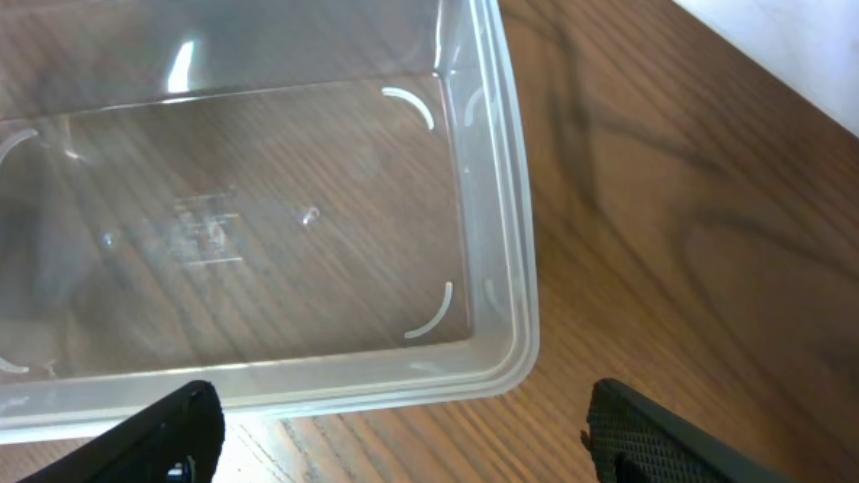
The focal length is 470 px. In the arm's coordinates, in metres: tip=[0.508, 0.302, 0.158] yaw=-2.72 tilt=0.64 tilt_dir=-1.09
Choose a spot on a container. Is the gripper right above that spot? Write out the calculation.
Container: pixel (234, 218)
Spot straight below the gripper: (405, 388)
Gap right in the image: about -0.103 m
Gap up in the image: about 0.087 m
Image right, in the arm's axes = (cos(yaw), sin(yaw)) = (cos(-2.72), sin(-2.72)) = (-0.912, -0.409)
Image up, in the arm's axes = (-sin(yaw), cos(yaw)) = (0.409, -0.912)
Move = gap right * image right + gap up * image up = -0.103 * (-0.912, -0.409) + 0.087 * (0.409, -0.912) = (0.130, -0.037) m
Goal = tip + move = (0.508, 0.302) + (0.130, -0.037) = (0.638, 0.265) m
Distance to move = sqrt(0.130^2 + (-0.037)^2) = 0.135 m
Lined up (within 0.02 m)? 0.135 >= 0.02, so no
